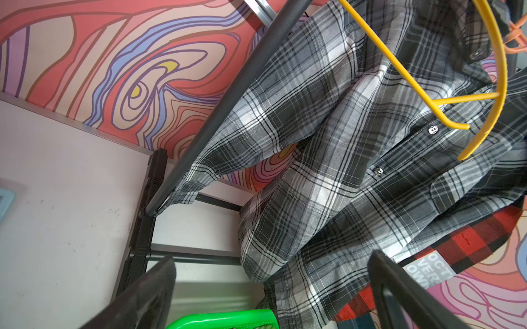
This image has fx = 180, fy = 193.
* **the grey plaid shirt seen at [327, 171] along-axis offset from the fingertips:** 0.20 m
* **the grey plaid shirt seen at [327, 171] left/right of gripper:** Right
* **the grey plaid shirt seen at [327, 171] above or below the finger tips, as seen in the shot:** Above
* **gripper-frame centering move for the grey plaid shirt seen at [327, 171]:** Right 0.10 m / down 0.06 m
